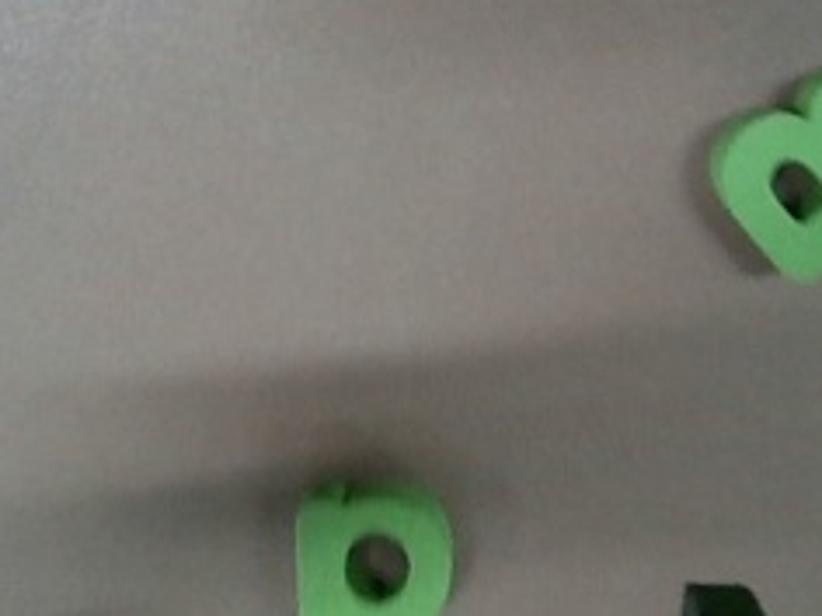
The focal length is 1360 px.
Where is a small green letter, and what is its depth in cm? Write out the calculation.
Location: (346, 607)
Edge pixels: (297, 589), (451, 589)
Size in the image = 451 − 297 = 154 px
Real size ≈ 2.4 cm
Distance from the camera = focal length × real size ÷ size in the image = 1360 × 2.4 ÷ 154 = 21.2 cm
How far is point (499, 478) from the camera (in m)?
0.22
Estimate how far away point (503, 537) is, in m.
0.22
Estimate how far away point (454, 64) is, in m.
0.21
